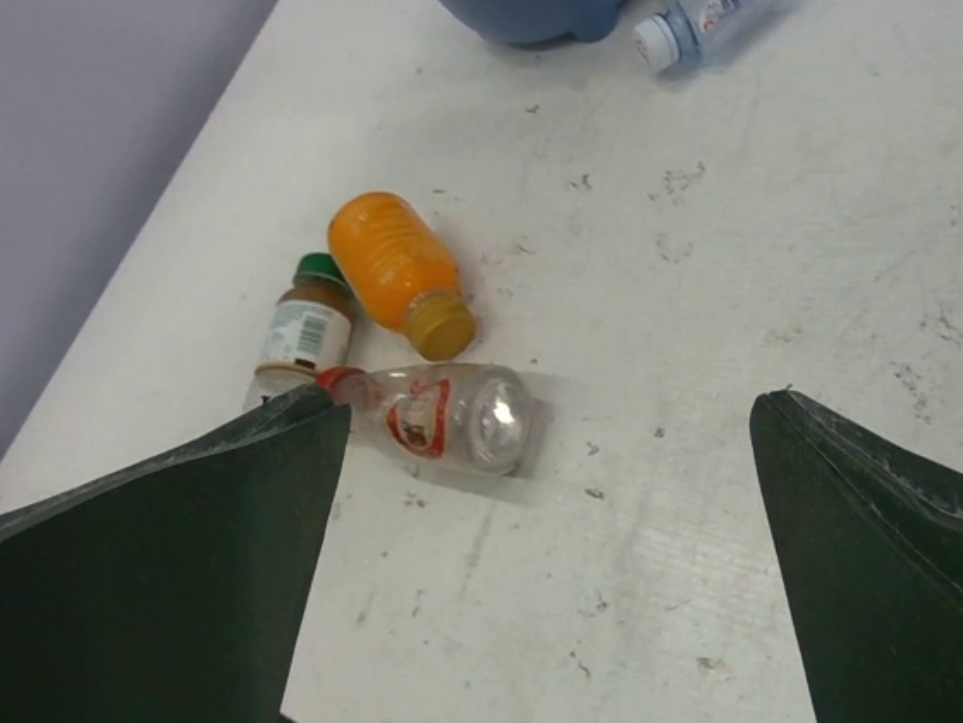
Query: Is the orange bottle within a 150 mm straight-line reach from the fingertips of the gripper? (yes/no)
Result: no
Query: Direction check: does moving the orange bottle to the white cap at pixel (654,38) mean going left or right in the image?
Result: right
Query: As seen in the frame, should the orange bottle be carried up or down to reach the white cap at pixel (654,38)?
Result: up
